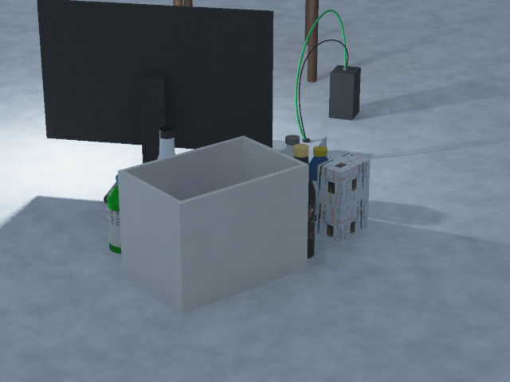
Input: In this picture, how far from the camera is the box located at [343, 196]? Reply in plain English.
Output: The box located at [343, 196] sits 2.46 m from the camera.
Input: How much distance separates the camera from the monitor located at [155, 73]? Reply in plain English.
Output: The estimated depth of the monitor located at [155, 73] from the camera is 2.62 m.
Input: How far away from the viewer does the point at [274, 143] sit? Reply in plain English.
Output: From where the picture was taken, the point at [274, 143] is about 2.68 m away.
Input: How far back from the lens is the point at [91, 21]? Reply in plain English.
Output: The depth of the point at [91, 21] is 2.60 m.
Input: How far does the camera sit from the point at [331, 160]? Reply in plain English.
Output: The z-distance from the camera to the point at [331, 160] is 2.50 m.
